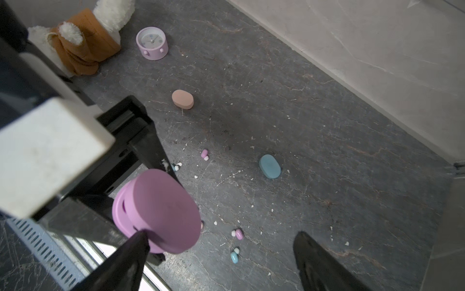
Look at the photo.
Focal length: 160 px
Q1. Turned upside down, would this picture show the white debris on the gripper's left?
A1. yes

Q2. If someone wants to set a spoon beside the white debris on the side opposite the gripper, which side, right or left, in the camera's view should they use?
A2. right

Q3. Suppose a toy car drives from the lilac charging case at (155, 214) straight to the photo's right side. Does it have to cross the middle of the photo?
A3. yes

